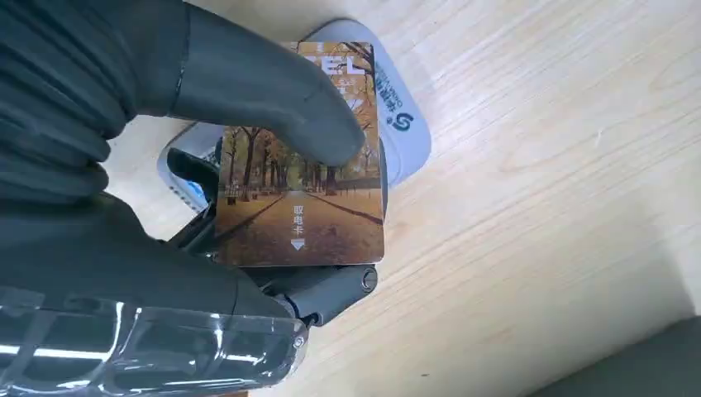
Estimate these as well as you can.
Input: Please identify which of point <526, 227> and point <429, 330> is nearest the camera.
Output: Point <526, 227>.
Input: From point <474, 362>, how far is point <659, 73>?
Output: Approx. 11.4in.
Input: Camera distance of point <588, 269>?
Output: Approx. 11.7in.
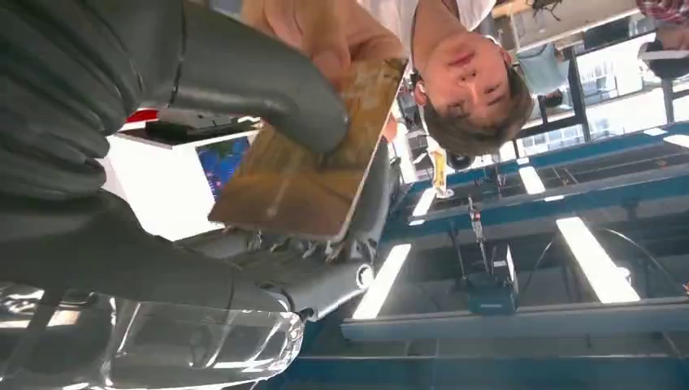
Input: Please identify which of point <641, 374> and point <507, 222> is nearest the camera.
Output: Point <641, 374>.
Input: From point <573, 342>, how far is point <370, 374>?
Output: Approx. 42.2in.
Input: Camera distance of point <600, 317>?
Output: Approx. 64.4in.
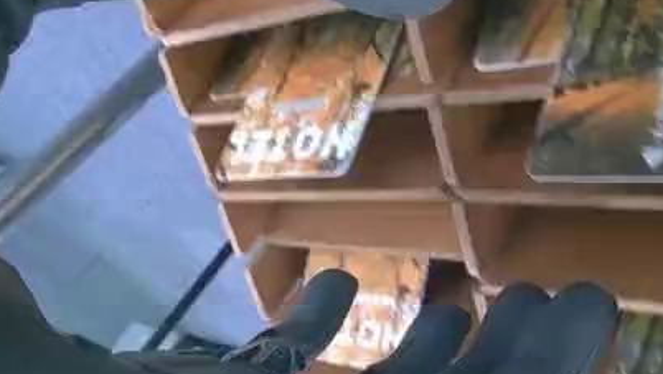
Input: Please identify which of point <446, 58> and point <373, 168> is nearest the camera.
Output: Point <446, 58>.
Input: From point <566, 98>, how far is point <225, 167>?
Output: Approx. 4.1in.
Input: Camera distance of point <225, 167>?
Output: Approx. 8.4in.
